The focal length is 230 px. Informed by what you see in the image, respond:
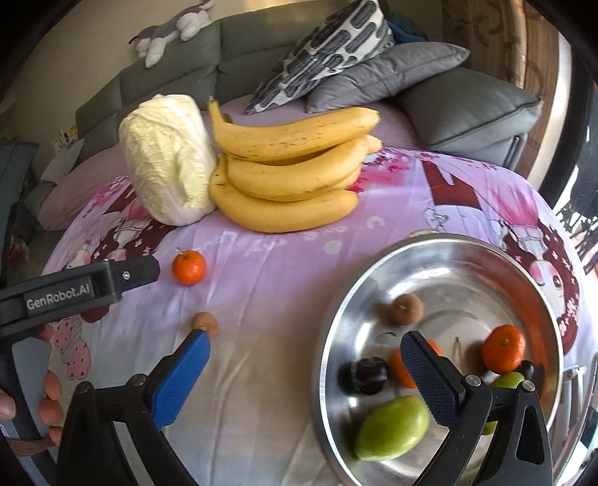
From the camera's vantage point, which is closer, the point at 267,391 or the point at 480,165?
the point at 267,391

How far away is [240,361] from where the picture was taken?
0.565 ft

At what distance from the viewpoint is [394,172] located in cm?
29.7

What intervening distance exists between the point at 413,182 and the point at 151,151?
1.045 ft

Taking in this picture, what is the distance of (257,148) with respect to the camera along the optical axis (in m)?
0.20

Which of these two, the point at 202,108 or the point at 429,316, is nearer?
the point at 429,316

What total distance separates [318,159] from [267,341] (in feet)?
0.60

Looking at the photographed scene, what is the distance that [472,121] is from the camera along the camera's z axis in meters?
0.27

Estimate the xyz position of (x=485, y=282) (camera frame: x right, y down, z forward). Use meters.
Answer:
(0.180, 0.018, 0.174)

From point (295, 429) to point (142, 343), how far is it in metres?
0.17

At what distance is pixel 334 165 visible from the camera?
8.64 inches

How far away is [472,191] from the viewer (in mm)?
258

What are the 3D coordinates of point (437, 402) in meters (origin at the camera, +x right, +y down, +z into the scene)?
(0.052, 0.053, 0.066)

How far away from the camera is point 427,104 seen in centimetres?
33.6

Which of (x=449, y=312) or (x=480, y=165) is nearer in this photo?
(x=449, y=312)

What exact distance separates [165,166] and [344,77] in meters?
0.44

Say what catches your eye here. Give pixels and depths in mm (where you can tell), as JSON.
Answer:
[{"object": "plush toy", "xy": [168, 29]}, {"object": "loose orange mandarin", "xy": [188, 267], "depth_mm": 207}, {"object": "napa cabbage", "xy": [168, 157], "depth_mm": 179}, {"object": "small brown fruit", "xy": [205, 322], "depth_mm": 178}, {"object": "steel bowl", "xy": [373, 283], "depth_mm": 175}]

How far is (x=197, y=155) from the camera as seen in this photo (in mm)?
203
